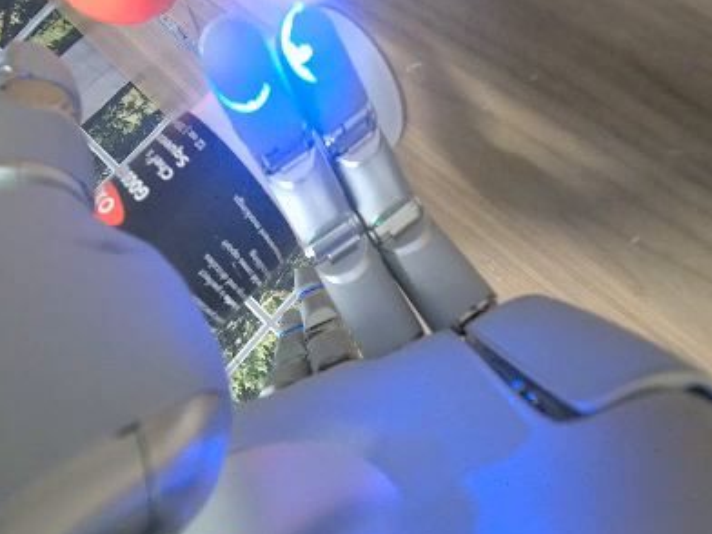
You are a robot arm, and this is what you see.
Question: How far is pixel x=149, y=204 from where the picture was taken?
Answer: 4.7 in, roughly.

Question: What's the distance to pixel x=594, y=124 from the camera position?
Answer: Looks like 4.1 in.

Question: depth of pixel x=640, y=240
Answer: 4.7 in from the camera.

Question: depth from camera for the cruet at x=193, y=207
Answer: 4.7 in.

Question: Which is farther away in this picture, pixel x=88, y=48 or pixel x=527, y=122?
Answer: The farther one is pixel x=88, y=48.

